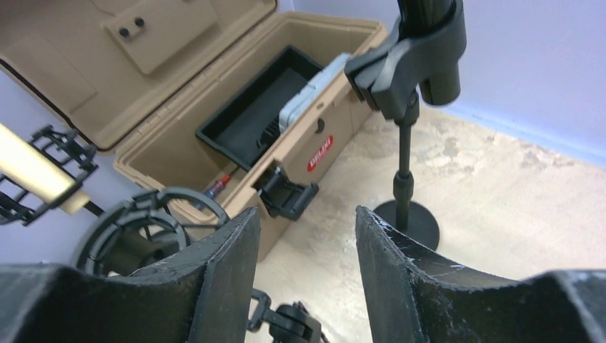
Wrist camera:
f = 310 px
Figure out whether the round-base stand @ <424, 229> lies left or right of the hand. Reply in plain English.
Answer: Right, no doubt.
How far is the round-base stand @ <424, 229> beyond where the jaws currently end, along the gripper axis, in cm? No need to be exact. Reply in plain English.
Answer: Around 18 centimetres forward.
